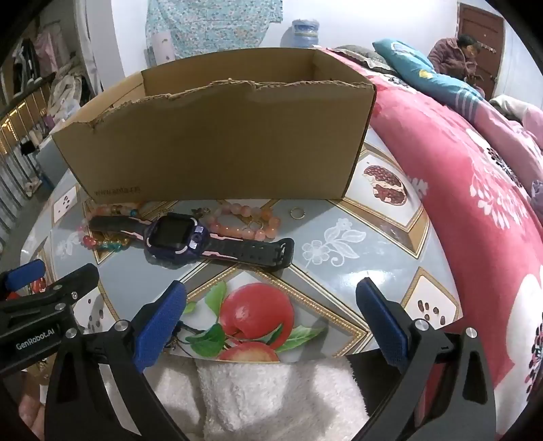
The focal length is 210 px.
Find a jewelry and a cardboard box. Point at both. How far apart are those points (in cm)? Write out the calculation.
Jewelry: pixel (261, 216), depth ≈ 19.6 cm
Cardboard box: pixel (263, 123), depth ≈ 13.9 cm
Difference in the image plane ≈ 6.6 cm
Depth difference = 19.6 − 13.9 = 5.7 cm
Distance = √(difference in the image plane² + depth difference²) = √(6.6² + 5.7²) = 8.7 cm
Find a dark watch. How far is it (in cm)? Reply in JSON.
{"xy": [176, 237], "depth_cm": 16.0}
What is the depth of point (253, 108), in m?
0.128
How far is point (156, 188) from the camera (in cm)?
19.6
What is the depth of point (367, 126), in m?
0.136
